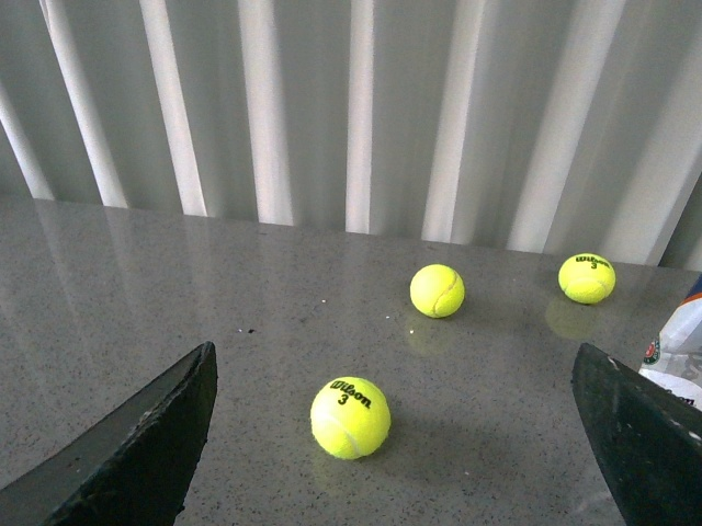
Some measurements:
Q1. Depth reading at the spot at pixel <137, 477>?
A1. About 6.9 cm.

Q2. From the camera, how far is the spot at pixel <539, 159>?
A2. About 64.5 cm.

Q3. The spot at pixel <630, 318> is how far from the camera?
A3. About 58.1 cm.

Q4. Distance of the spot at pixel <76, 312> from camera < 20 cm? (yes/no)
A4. No.

